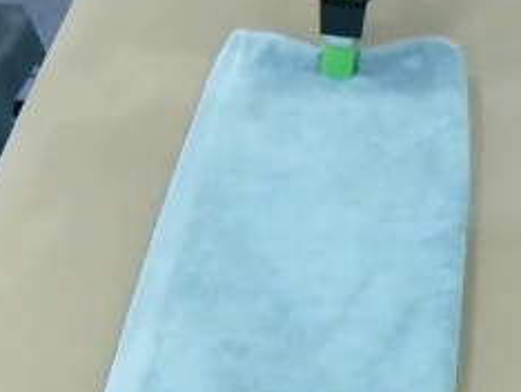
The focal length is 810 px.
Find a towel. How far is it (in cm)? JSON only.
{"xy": [281, 388], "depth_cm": 40.4}
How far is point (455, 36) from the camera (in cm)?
57.0
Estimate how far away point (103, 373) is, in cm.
40.8
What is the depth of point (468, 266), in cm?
45.2
